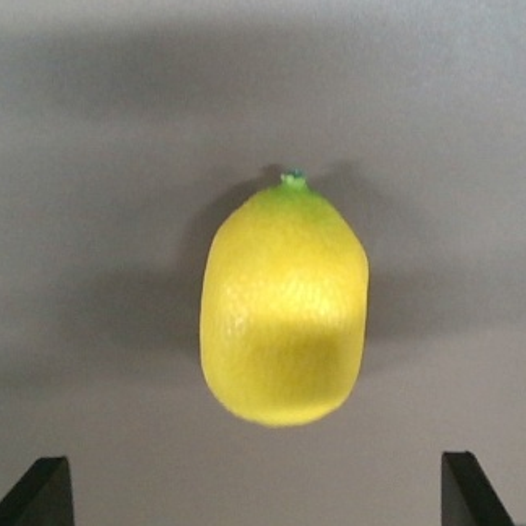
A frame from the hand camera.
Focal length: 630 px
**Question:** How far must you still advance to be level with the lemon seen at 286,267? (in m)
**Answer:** 0.036 meters from the fingertips.

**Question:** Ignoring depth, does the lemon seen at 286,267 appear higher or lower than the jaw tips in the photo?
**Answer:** In the photo, the lemon seen at 286,267 appears higher than the jaw tips.

